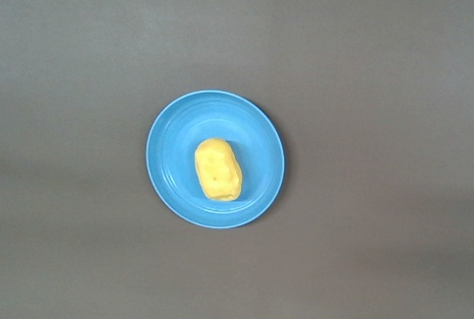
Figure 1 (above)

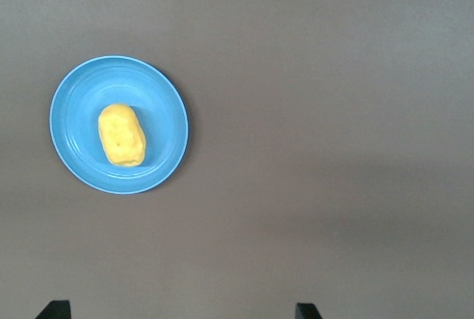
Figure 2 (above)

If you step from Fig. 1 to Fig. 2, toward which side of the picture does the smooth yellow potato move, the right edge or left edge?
Left edge.
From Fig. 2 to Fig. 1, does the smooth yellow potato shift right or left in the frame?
Right.
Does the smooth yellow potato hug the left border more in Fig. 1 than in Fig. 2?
No.
